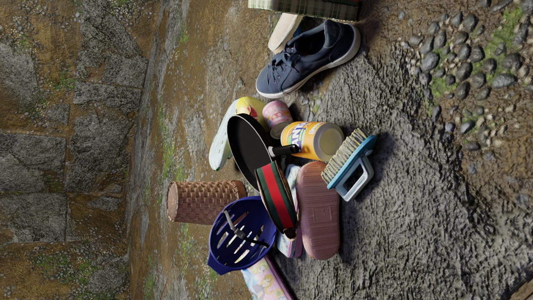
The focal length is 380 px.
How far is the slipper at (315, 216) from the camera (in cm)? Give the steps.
Opposite edges: (313, 161), (326, 259)
True span across the view ≈ 20.3 cm
Span in pixels = sqrt((326 - 313)^2 + (259 - 161)^2) = 99 px
Depth = focal length * true span / span in pixels = 380 * 20.3 / 99 = 77.9 cm
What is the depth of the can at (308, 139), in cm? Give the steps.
Opposite edges: (281, 132), (341, 144)
True span across the view ≈ 13.1 cm
Span in pixels = sqrt((341 - 281)^2 + (144 - 132)^2) = 61 px
Depth = focal length * true span / span in pixels = 380 * 13.1 / 61 = 81.6 cm
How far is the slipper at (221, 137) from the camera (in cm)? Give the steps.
Opposite edges: (238, 98), (215, 170)
True span across the view ≈ 24.1 cm
Span in pixels = sqrt((238 - 215)^2 + (170 - 98)^2) = 76 px
Depth = focal length * true span / span in pixels = 380 * 24.1 / 76 = 120.5 cm
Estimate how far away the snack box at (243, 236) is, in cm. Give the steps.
Opposite edges: (236, 224), (236, 263)
True span across the view ≈ 10.8 cm
Span in pixels = 263 - 224 = 39 px
Depth = focal length * true span / span in pixels = 380 * 10.8 / 39 = 105.2 cm
